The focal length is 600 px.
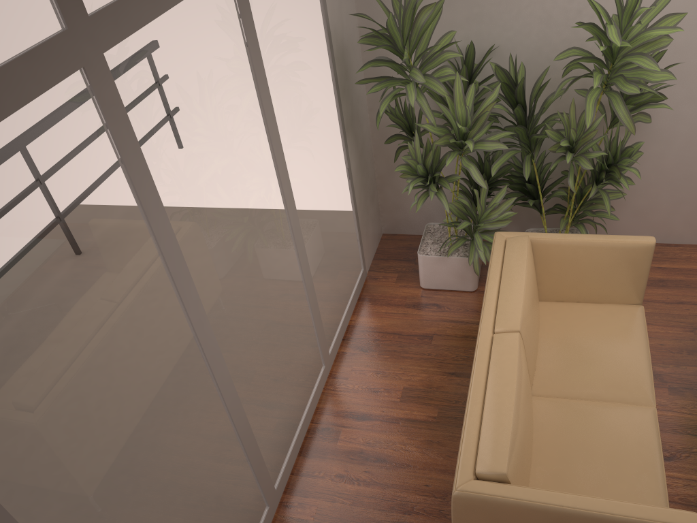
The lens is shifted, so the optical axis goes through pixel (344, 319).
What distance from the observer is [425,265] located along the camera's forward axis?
14.2ft

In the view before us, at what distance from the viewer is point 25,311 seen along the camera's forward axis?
1535 mm

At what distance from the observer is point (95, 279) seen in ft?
5.82

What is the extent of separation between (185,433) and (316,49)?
2.22 meters

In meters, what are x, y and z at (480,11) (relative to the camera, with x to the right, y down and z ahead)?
(0.86, -1.92, 3.75)

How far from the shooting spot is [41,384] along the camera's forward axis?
160 cm

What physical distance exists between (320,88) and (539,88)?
1.31 m

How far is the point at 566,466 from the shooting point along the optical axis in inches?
108

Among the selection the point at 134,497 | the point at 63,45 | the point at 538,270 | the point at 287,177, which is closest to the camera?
the point at 63,45

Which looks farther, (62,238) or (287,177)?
(287,177)

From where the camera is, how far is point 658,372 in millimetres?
3592

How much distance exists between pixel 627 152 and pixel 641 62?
2.08 feet

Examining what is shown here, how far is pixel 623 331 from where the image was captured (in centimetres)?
329

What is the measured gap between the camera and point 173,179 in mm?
2112

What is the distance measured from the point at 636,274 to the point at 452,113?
137 cm

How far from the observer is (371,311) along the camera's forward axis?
14.4ft

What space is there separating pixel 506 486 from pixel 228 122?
5.94ft

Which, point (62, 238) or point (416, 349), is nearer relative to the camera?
point (62, 238)

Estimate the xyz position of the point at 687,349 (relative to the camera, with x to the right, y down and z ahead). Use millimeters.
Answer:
(2105, 183, 3687)

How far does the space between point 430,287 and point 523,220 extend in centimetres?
94

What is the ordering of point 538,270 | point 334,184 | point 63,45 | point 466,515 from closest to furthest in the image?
1. point 63,45
2. point 466,515
3. point 538,270
4. point 334,184

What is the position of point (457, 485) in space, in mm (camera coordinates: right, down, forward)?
(439, 639, 2325)
